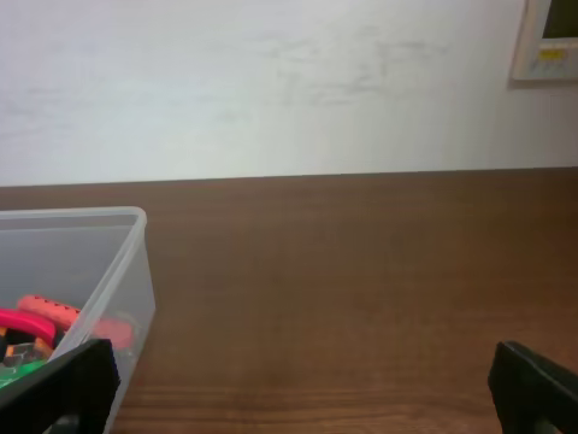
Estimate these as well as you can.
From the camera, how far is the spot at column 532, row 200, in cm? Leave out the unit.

53.0

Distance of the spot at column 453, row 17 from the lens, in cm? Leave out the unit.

52.3

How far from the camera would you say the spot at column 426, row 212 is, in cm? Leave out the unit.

51.3

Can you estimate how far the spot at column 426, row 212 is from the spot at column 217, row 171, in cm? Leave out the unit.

33.1

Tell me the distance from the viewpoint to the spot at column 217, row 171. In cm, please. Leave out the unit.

63.7

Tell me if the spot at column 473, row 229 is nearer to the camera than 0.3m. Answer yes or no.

No.

